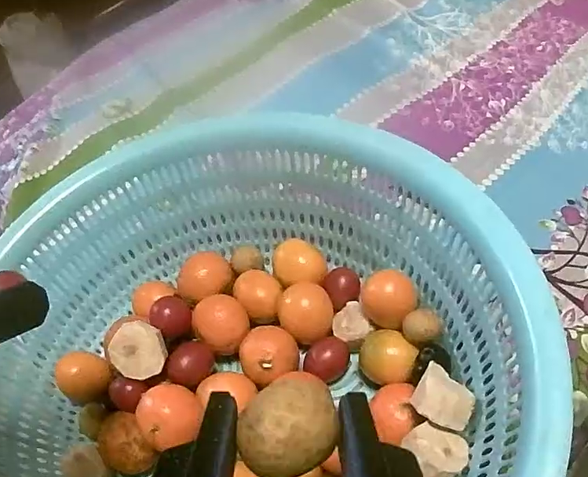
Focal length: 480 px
The distance between the lens and the spot at (53, 256) is 31 cm.
Depth comparison of the spot at (353, 277) and the spot at (63, 162): the farther is the spot at (63, 162).
Of the spot at (539, 74) and the spot at (210, 77), the one sitting further away is the spot at (210, 77).
The spot at (53, 256) and the spot at (210, 77) are 30 cm apart.
